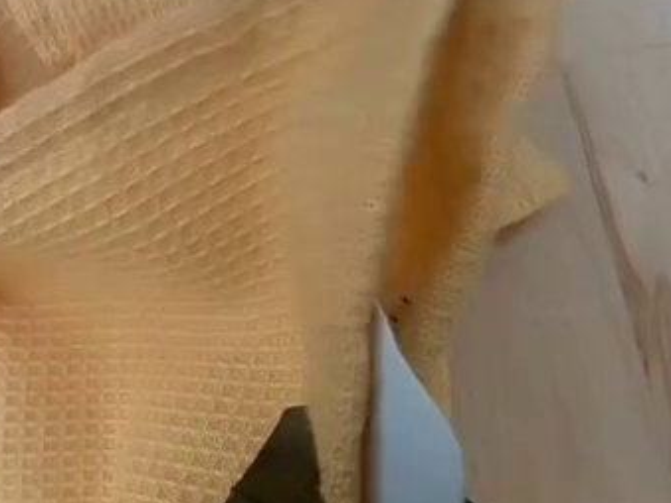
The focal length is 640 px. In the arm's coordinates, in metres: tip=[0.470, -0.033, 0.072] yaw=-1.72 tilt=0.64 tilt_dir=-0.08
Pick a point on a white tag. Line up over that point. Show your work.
White tag: at (414, 482)
Spot straight below the gripper: (317, 479)
Offset right in the picture ≈ 0.009 m
Offset up in the picture ≈ -0.008 m
Picture right, in the arm's axes = (cos(yaw), sin(yaw)) = (cos(-1.72), sin(-1.72)) = (-0.149, -0.989)
Picture up, in the arm's axes = (-sin(yaw), cos(yaw)) = (0.989, -0.149)
Move = offset right * picture right + offset up * picture up = 0.009 * (-0.149, -0.989) + (-0.008) * (0.989, -0.149) = (-0.009, -0.008) m
New position = tip + move = (0.470, -0.033) + (-0.009, -0.008) = (0.461, -0.041) m
Length of the move = sqrt((-0.009)^2 + (-0.008)^2) = 0.012 m
Already lined up (within 0.02 m)? 0.012 < 0.02, so yes
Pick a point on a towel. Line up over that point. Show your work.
Towel: at (42, 204)
Spot straight below the gripper: (317, 479)
Offset right in the picture ≈ -0.053 m
Offset up in the picture ≈ 0.047 m
Picture right, in the arm's axes = (cos(yaw), sin(yaw)) = (cos(-1.72), sin(-1.72)) = (-0.149, -0.989)
Picture up, in the arm's axes = (-sin(yaw), cos(yaw)) = (0.989, -0.149)
Move = offset right * picture right + offset up * picture up = -0.053 * (-0.149, -0.989) + 0.047 * (0.989, -0.149) = (0.054, 0.045) m
New position = tip + move = (0.470, -0.033) + (0.054, 0.045) = (0.524, 0.012) m
Length of the move = sqrt(0.054^2 + 0.045^2) = 0.070 m
Already lined up (within 0.02 m)? 0.070 >= 0.02, so no
